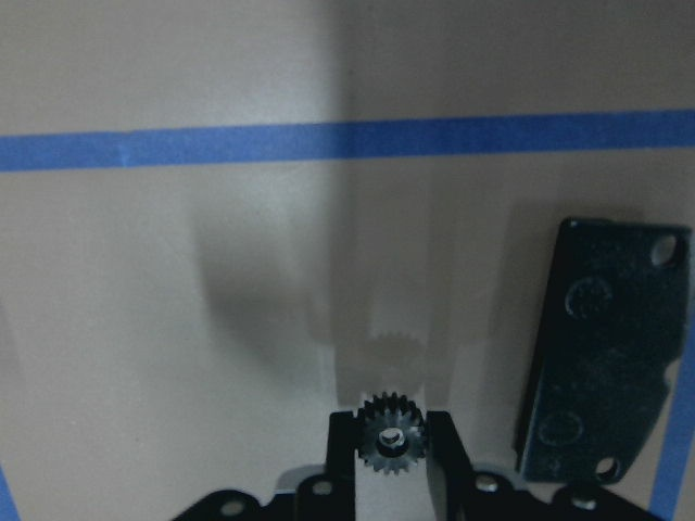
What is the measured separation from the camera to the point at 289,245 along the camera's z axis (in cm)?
15.0

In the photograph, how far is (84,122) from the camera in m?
0.138

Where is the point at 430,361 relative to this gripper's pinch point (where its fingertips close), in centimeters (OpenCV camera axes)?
(1.4, -2.5, 0.3)

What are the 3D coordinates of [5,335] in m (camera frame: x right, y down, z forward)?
(-0.111, 0.024, 0.162)

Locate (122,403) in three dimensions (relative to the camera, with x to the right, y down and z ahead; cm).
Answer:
(-7.7, 4.8, 17.0)

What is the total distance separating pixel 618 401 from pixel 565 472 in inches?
1.20

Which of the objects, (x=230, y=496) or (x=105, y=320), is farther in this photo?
(x=105, y=320)

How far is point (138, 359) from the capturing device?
164 millimetres

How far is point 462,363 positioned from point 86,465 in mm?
138

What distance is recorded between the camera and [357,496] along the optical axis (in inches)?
7.21

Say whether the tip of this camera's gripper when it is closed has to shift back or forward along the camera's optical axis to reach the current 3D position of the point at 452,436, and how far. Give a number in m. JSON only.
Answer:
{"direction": "back", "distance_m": 0.021}

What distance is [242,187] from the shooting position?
144 mm

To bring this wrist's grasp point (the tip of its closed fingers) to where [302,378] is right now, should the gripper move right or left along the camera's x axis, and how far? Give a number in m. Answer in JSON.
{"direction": "left", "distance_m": 0.028}

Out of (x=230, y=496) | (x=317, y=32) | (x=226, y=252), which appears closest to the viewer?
(x=230, y=496)

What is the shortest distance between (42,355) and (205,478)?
7.0 centimetres

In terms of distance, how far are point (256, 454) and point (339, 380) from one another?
4.2 cm

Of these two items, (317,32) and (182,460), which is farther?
(182,460)

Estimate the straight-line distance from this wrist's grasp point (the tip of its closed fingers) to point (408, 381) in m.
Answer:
0.020

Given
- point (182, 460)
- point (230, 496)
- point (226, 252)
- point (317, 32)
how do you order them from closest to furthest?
1. point (230, 496)
2. point (317, 32)
3. point (226, 252)
4. point (182, 460)

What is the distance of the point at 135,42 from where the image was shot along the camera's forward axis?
0.430ft

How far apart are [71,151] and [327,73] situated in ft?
0.246

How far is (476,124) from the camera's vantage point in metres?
0.137

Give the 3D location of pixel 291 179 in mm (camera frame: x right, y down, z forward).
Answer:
(-17, -24, 143)

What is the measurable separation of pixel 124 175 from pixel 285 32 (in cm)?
6.0

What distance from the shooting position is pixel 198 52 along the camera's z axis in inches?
5.18

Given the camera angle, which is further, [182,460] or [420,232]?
[182,460]

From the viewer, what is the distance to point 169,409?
0.171 metres
